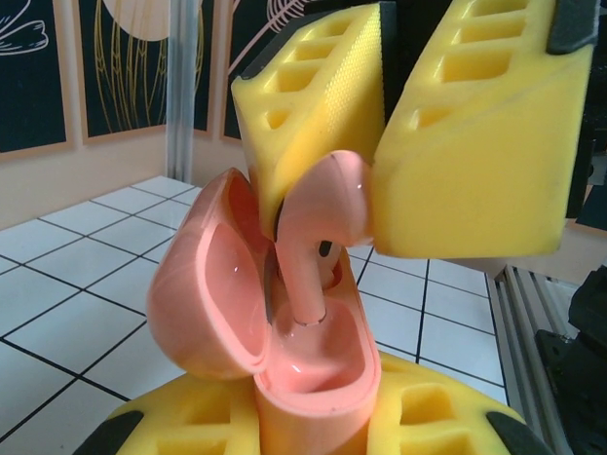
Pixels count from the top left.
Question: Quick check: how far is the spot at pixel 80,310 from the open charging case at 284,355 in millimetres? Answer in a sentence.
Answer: The vector from the spot at pixel 80,310 to the open charging case at 284,355 has a length of 443 millimetres.

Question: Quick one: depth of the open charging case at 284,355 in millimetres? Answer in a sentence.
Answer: The range from the camera to the open charging case at 284,355 is 73 millimetres.

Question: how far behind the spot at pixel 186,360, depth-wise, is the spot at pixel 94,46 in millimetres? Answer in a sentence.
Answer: The depth gap between the spot at pixel 186,360 and the farther spot at pixel 94,46 is 552 millimetres.

